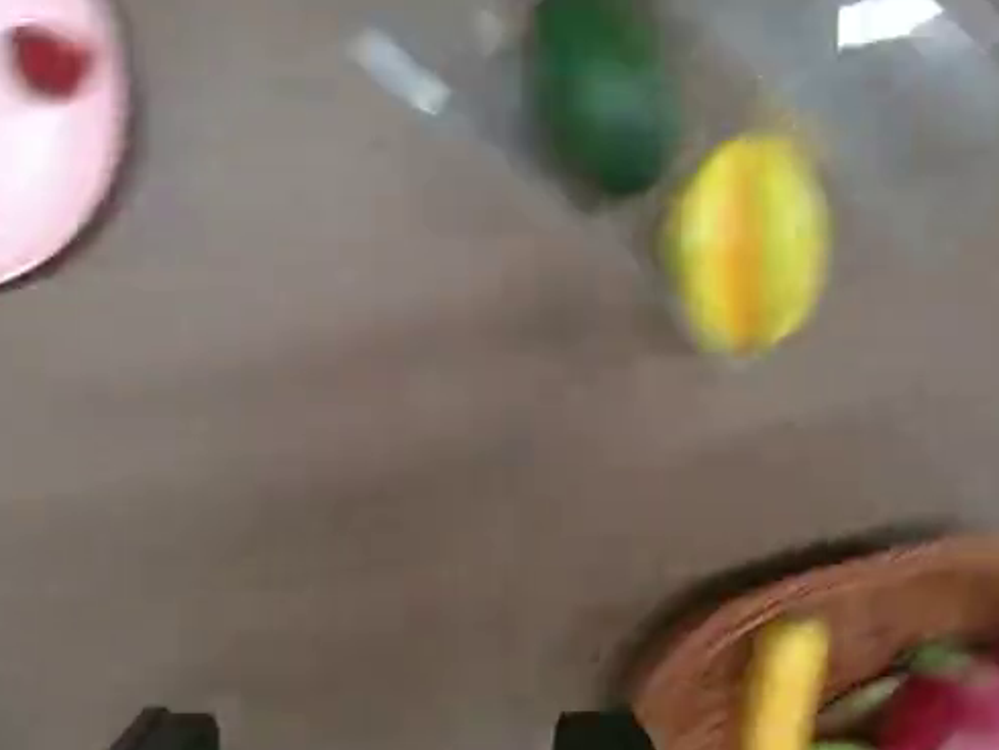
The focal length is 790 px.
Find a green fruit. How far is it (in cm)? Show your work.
Pixel: (596, 78)
Edge pixels: (535, 110), (664, 69)
Size in pixels = sqrt((664 - 535)**2 + (110 - 69)**2) = 135 px
Physical size ~ 5.9 cm
Distance from the camera = focal length * physical size / size in pixels = 790 * 5.9 / 135 = 34.5 cm
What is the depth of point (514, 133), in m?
0.426
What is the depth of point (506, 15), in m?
0.408
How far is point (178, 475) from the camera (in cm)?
45.5
